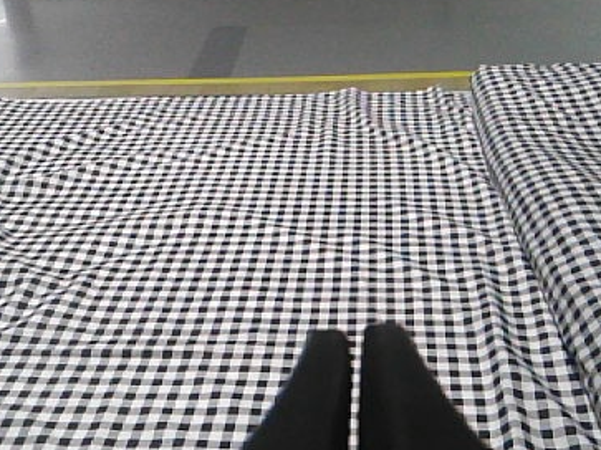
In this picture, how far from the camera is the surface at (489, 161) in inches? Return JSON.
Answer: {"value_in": 45.7}
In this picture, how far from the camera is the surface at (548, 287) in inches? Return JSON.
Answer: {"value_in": 33.8}
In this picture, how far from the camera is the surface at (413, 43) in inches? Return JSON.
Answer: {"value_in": 133.2}
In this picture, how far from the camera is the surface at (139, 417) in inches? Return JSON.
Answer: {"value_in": 30.5}
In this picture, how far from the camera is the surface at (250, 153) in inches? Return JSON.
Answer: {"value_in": 50.3}
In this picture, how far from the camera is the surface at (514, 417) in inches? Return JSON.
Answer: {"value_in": 28.5}
